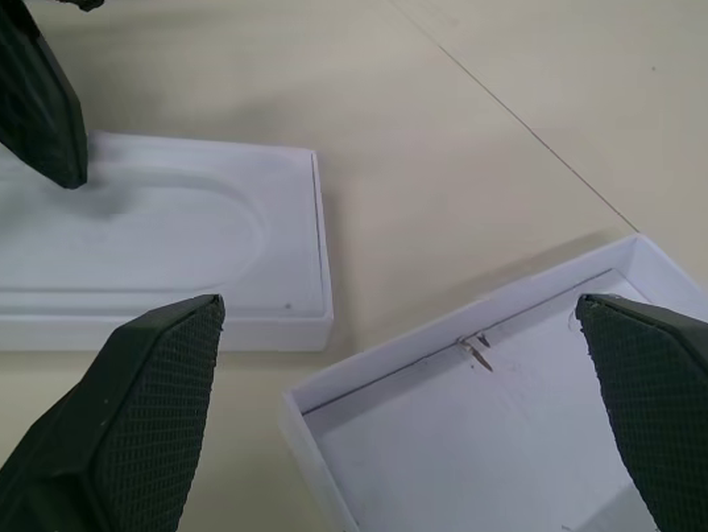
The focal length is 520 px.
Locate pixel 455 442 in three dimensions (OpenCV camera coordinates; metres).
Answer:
(0.034, 0.060, 0.175)

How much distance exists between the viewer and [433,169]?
0.900 ft

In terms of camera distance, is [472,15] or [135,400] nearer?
[135,400]

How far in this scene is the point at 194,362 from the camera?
0.279 feet

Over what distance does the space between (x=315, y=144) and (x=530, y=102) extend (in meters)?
0.159

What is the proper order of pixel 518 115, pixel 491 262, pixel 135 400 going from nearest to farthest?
1. pixel 135 400
2. pixel 491 262
3. pixel 518 115

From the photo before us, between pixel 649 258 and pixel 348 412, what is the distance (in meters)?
0.160

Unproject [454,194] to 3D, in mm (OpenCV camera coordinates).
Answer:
(51, -36, 264)

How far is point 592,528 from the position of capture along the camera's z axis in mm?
161

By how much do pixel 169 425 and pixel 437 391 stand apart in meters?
0.128

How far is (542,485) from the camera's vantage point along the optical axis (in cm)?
16.9

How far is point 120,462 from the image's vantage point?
0.061 metres

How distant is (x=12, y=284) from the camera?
0.590 ft

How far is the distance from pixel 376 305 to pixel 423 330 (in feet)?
0.095

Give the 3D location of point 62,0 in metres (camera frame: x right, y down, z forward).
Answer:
(-0.115, -0.104, 0.205)

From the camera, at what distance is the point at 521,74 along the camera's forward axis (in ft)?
1.193

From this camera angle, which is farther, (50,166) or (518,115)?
(518,115)

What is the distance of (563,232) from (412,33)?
0.202 m

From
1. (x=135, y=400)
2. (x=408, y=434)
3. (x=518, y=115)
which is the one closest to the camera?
(x=135, y=400)

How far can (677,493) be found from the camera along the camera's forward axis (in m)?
0.071

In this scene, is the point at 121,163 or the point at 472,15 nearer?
the point at 121,163

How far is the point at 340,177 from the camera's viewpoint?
255 millimetres
